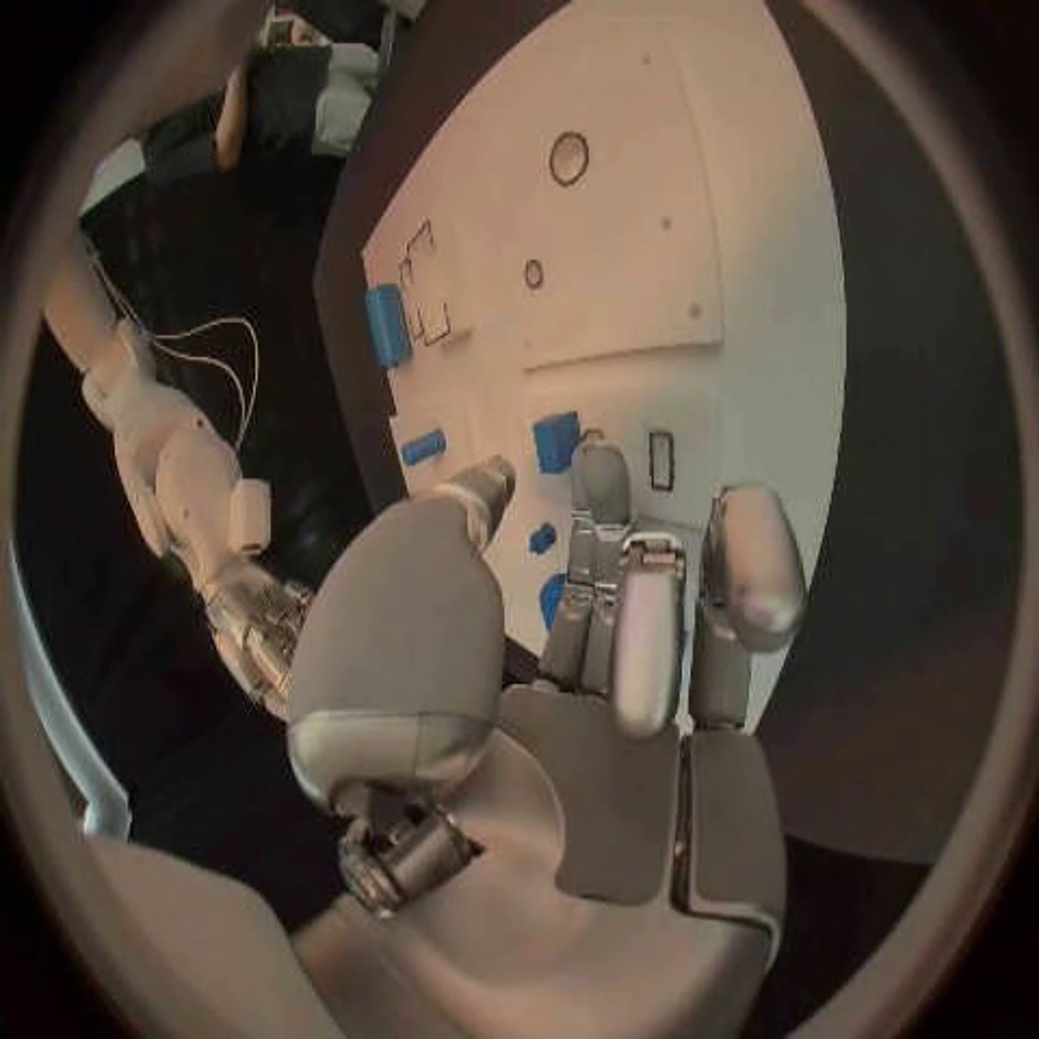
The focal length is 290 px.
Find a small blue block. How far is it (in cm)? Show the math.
Pixel: (384, 304)
Opposite edges: (380, 285), (395, 366)
Span in the image = sqrt((395 - 380)^2 + (366 - 285)^2) = 82 px
True span: about 6.4 cm
Distance = focal length * true span / span in the image = 290 * 6.4 / 82 = 22.6 cm
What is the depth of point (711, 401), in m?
0.104
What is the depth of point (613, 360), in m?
0.128
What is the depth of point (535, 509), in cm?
20.8
